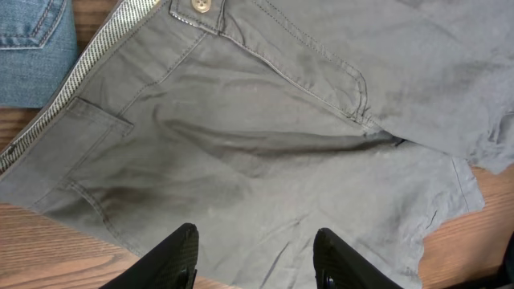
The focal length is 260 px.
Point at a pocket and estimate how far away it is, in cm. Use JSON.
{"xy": [83, 124], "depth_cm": 21.1}
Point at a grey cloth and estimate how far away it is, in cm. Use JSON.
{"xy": [227, 129], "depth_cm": 25.2}
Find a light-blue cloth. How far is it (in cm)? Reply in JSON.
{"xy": [38, 36], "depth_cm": 16.2}
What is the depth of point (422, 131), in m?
0.332
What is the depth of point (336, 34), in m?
0.251
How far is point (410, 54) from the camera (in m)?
0.286
